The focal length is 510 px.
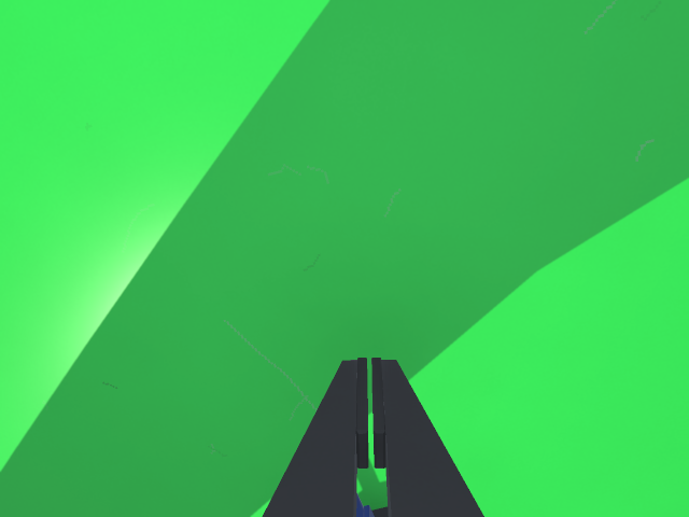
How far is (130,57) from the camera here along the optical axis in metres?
0.111

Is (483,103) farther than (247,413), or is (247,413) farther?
(247,413)

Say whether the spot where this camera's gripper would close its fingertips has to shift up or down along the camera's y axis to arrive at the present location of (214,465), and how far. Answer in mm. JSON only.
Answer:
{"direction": "down", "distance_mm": 33}

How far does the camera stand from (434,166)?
0.116 metres

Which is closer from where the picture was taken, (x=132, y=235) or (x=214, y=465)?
(x=132, y=235)

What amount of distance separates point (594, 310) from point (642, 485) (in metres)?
0.059

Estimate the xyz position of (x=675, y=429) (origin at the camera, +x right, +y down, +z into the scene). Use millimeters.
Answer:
(90, 46, 137)

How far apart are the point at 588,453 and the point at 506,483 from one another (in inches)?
0.95

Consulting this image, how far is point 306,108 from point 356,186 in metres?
0.021

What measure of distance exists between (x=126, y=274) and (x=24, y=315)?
3.2 cm

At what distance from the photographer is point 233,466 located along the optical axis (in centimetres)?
15.0

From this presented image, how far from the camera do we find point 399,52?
10.8 centimetres

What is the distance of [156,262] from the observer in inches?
5.05

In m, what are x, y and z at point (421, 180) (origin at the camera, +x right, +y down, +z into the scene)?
(0.018, -0.018, 0.117)

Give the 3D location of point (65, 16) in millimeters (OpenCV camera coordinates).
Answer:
(-60, -52, 109)

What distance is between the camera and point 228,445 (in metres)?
0.147

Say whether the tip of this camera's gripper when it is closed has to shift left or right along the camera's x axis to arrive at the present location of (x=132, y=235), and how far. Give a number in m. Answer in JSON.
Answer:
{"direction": "left", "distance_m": 0.059}

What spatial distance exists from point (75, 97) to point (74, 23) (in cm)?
1.6

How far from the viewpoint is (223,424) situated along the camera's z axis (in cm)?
14.5

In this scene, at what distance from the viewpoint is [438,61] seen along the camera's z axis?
108 mm

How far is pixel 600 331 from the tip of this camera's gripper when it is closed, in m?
0.059

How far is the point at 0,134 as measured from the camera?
119 millimetres

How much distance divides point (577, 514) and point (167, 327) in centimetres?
13.0

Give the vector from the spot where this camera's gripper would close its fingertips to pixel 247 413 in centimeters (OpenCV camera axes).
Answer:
(-3.4, 1.6, 1.9)
